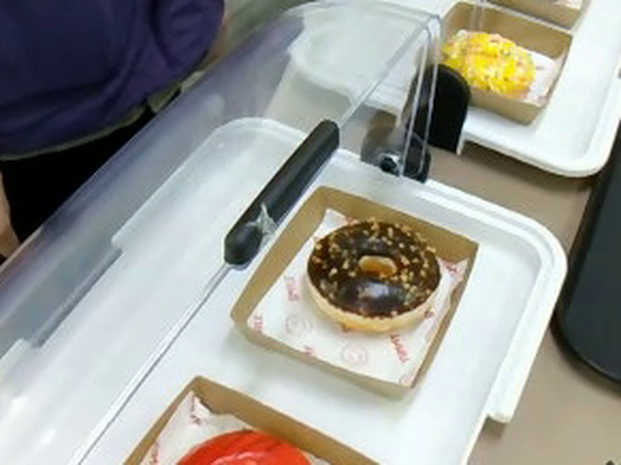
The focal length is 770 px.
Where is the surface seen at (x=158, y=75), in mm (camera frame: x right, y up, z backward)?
(-140, 145, -697)

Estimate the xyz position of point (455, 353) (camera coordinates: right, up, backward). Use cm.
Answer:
(9.9, -8.2, -51.9)

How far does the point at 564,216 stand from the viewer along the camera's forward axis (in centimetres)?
62.6

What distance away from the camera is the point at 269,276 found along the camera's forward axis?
0.539m

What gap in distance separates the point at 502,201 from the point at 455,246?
0.097 m

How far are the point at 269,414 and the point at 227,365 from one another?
0.067 meters

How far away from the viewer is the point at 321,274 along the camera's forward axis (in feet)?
1.737

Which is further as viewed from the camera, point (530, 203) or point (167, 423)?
point (530, 203)

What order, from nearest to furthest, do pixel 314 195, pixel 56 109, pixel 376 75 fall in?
pixel 376 75 → pixel 314 195 → pixel 56 109

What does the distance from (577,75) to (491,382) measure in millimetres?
409

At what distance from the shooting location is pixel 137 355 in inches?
19.90

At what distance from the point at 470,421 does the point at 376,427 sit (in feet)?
0.201

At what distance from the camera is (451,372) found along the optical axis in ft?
1.665

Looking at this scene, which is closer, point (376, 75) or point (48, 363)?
point (376, 75)

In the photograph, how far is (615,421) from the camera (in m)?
0.492

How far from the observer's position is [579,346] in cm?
52.6

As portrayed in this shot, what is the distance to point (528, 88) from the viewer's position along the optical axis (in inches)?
28.28

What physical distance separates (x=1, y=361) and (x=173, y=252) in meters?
0.154

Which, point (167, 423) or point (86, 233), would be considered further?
point (86, 233)

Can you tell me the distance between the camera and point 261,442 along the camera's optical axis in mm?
429

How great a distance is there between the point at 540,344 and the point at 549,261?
6.6cm

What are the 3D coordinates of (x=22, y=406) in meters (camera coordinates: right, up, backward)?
(-0.187, -0.111, -0.468)

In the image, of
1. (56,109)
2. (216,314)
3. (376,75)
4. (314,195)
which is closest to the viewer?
(376,75)
